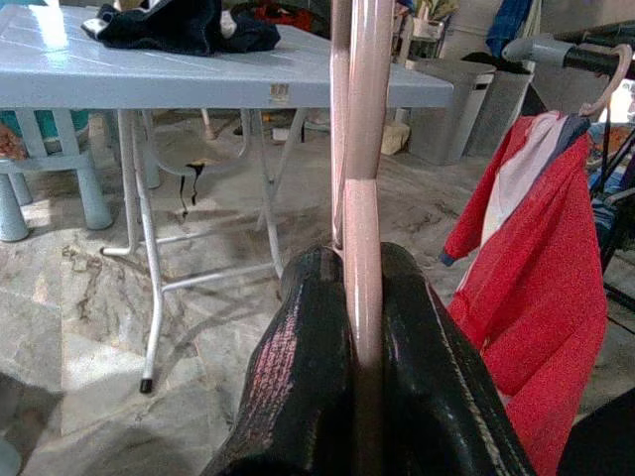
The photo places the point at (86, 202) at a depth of 51.6 inches.
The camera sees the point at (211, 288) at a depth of 47.0 inches.
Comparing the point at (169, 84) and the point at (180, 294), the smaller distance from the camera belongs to the point at (169, 84).
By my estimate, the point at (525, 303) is 16.0 inches from the camera.
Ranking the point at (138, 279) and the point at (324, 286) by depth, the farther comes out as the point at (138, 279).
